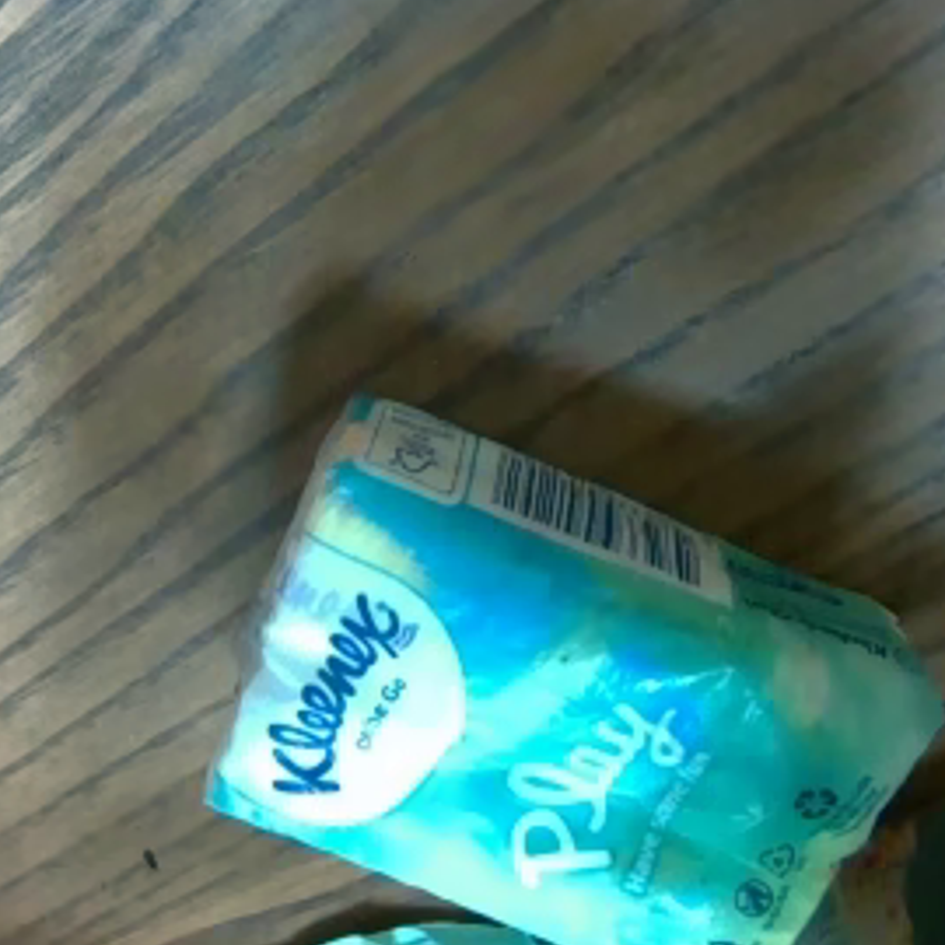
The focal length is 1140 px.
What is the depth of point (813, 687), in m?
0.125
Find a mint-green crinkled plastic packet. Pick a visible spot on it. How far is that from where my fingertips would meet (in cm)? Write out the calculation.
Where the fingertips would meet: pixel (369, 846), depth ~ 9.5 cm
Mint-green crinkled plastic packet: pixel (579, 719), depth ~ 12.7 cm
Ahead = object depth - fingertip depth = 12.7 - 9.5 = 3.2 cm
Right of the fingertips ~ 2.4 cm
Down from the fingertips ~ -0.2 cm
Total distance = sqrt(ahead**2 + right**2 + down**2) = sqrt(3.2**2 + 2.4**2 + (-0.2)**2) = 4.0 cm
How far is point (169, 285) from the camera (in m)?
0.145
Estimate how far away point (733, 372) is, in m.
0.138
